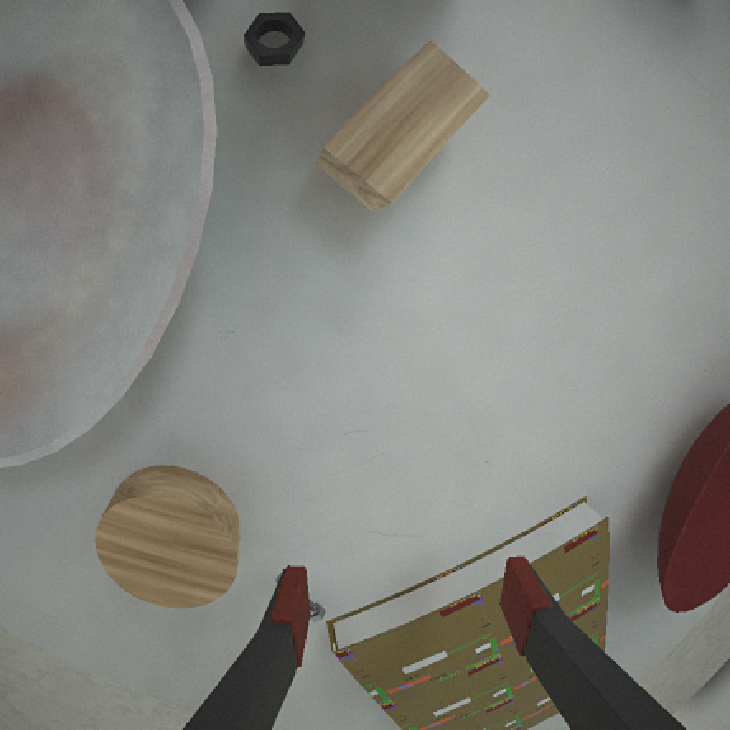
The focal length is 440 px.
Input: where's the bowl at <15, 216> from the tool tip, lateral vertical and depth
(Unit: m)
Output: Left by 0.126 m, then up by 0.119 m, then forward by 0.000 m
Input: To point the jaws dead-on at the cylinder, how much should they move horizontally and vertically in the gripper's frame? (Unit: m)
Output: Left by 0.078 m, then up by 0.010 m
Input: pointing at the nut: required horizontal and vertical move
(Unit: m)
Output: Left by 0.043 m, then up by 0.174 m
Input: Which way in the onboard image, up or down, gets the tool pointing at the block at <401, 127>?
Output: Up
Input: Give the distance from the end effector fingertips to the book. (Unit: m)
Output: 0.088 m
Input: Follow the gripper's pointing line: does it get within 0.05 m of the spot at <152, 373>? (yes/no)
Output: No
